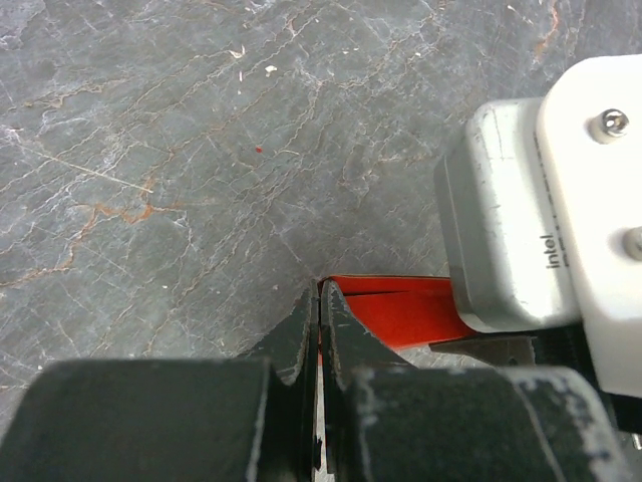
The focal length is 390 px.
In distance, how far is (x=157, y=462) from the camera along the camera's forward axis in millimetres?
29

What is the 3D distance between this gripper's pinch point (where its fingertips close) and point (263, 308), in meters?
0.094

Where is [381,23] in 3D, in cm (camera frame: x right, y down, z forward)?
(4.5, -18.1, 32.4)

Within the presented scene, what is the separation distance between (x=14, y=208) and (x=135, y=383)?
232 millimetres

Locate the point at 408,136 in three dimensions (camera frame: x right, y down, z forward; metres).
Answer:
(0.063, -0.081, 0.302)

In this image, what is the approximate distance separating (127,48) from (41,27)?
4.7 cm

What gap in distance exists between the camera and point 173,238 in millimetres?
228

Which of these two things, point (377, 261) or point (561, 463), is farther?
point (377, 261)

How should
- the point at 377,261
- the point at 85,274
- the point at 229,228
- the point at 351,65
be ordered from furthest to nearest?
the point at 351,65
the point at 377,261
the point at 229,228
the point at 85,274

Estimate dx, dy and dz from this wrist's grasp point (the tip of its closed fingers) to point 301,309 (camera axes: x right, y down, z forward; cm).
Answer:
(-0.5, 0.0, -3.6)

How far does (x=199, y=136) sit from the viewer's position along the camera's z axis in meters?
0.250

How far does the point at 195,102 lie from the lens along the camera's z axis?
0.255 metres

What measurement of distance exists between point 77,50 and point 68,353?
0.181 m

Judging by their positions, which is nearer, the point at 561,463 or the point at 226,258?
the point at 561,463

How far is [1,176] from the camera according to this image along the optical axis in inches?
8.23

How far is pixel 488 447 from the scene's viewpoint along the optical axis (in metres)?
0.029

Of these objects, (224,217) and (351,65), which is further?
(351,65)

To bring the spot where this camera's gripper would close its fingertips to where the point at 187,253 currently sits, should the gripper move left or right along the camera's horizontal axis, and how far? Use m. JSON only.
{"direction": "left", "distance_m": 0.079}

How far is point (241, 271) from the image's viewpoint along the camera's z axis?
9.28 inches

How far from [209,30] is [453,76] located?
200mm

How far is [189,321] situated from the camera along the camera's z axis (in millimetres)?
220

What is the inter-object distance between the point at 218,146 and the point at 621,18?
0.484 m

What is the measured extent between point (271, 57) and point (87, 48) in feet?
0.382

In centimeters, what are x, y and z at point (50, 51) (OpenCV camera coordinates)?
(-16.6, -11.4, 23.4)

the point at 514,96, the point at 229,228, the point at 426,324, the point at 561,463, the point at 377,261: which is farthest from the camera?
the point at 514,96

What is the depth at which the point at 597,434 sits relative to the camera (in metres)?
0.030

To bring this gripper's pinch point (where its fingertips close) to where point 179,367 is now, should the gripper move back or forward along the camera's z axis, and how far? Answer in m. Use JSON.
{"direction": "back", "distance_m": 0.115}
